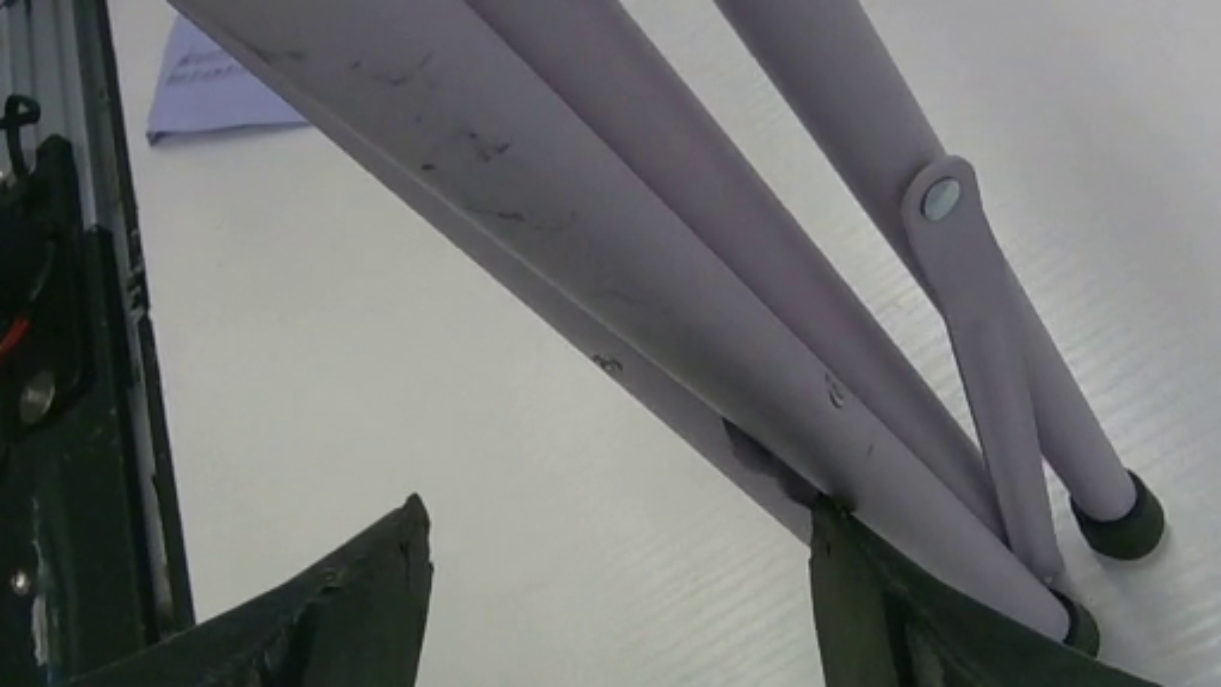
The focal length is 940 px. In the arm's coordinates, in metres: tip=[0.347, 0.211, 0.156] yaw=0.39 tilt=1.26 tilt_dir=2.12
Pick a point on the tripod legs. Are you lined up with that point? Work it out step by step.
Tripod legs: pixel (604, 187)
Where the gripper would land if it went straight down: (862, 626)
Offset right in the image ~ 0.028 m (measured in the arm's xy plane; from this camera angle, the point appears left of the landing spot)
Offset up in the image ~ 0.024 m
Image right, in the arm's axes = (cos(yaw), sin(yaw)) = (cos(0.39), sin(0.39)) = (0.925, 0.380)
Image up, in the arm's axes = (-sin(yaw), cos(yaw)) = (-0.380, 0.925)
Move = offset right * image right + offset up * image up = 0.028 * (0.925, 0.380) + 0.024 * (-0.380, 0.925) = (0.017, 0.033) m
Target = tip + move = (0.347, 0.211) + (0.017, 0.033) = (0.364, 0.244) m
Distance to move = sqrt(0.017**2 + 0.033**2) = 0.037 m
Lined up (within 0.02 m)? 0.037 >= 0.02, so no
